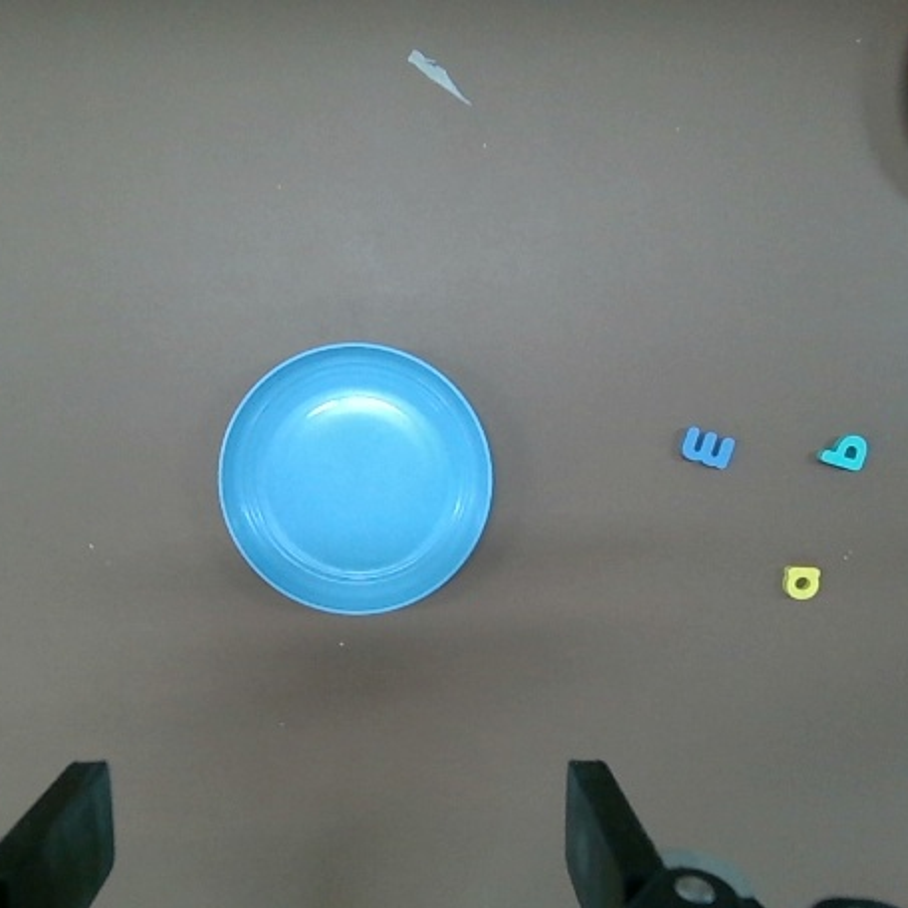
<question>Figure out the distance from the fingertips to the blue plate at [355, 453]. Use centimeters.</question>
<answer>41.7 cm.</answer>
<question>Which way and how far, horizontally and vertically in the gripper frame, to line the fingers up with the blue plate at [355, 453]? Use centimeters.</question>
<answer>Left by 1.6 cm, up by 5.1 cm.</answer>
